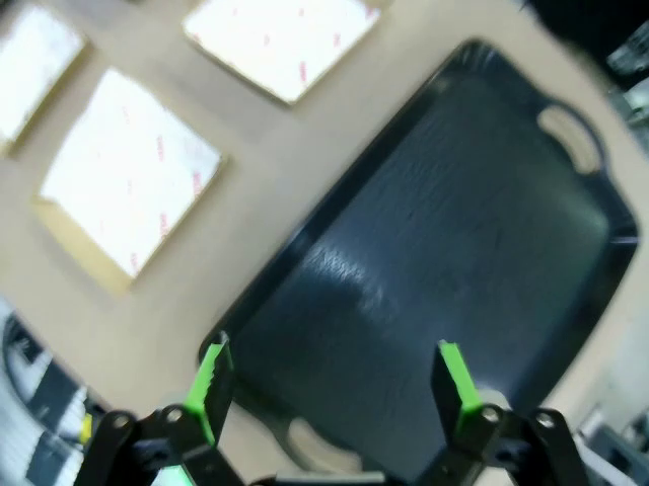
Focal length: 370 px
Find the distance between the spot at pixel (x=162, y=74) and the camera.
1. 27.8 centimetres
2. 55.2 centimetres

1

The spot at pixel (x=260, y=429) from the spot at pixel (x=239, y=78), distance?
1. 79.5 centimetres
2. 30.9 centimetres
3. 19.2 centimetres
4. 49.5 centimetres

2

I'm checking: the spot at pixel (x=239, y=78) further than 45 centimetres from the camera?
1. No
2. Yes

1

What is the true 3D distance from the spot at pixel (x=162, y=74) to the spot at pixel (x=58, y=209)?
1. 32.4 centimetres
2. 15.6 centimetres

2

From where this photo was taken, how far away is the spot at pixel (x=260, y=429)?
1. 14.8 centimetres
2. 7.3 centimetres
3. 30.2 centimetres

3

